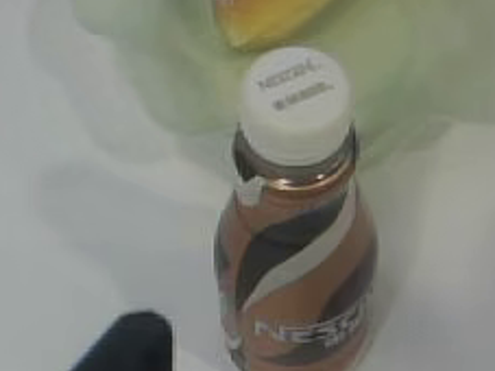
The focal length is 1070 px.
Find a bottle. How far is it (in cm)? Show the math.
Position in the image: (295, 249)
Edges: (221, 220), (373, 220)
Size in the image = 373 - 221 = 152 px
Actual size ≈ 5.0 cm
Depth = focal length × actual size / size in the image = 1070 × 5.0 / 152 = 35.2 cm
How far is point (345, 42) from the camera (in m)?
0.516
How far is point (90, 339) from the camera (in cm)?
42.8
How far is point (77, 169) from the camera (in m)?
0.475
